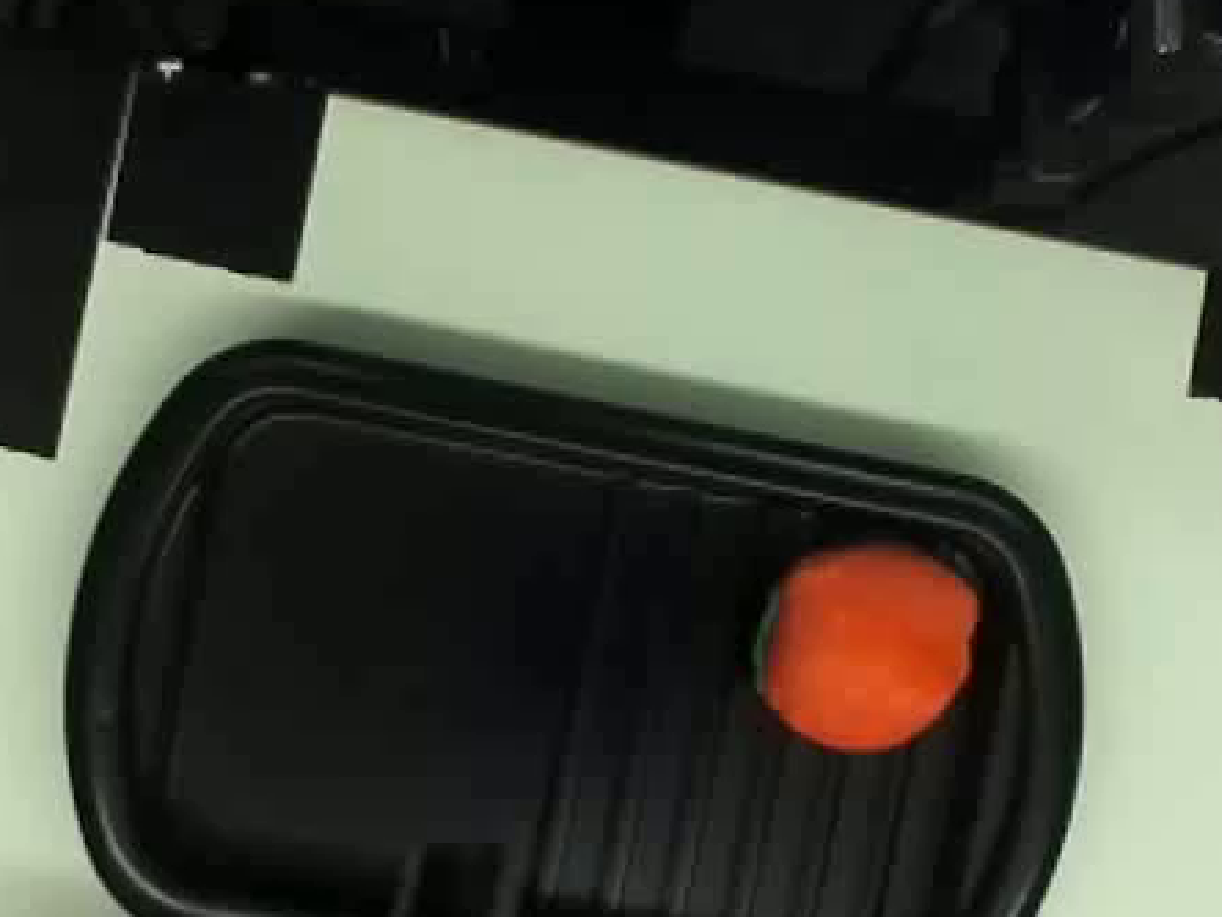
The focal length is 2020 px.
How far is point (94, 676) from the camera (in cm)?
51.2
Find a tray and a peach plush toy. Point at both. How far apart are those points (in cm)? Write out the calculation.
Tray: pixel (372, 648), depth: about 53.8 cm
Peach plush toy: pixel (871, 648), depth: about 48.8 cm
Offset in the image plane: about 12.7 cm
Depth offset = 53.8 - 48.8 = 5.0 cm
Straight-line distance = sqrt(offset in the image plane^2 + depth offset^2) = sqrt(12.7^2 + 5.0^2) = 13.6 cm
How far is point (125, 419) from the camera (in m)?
0.54
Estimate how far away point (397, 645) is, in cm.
53.8
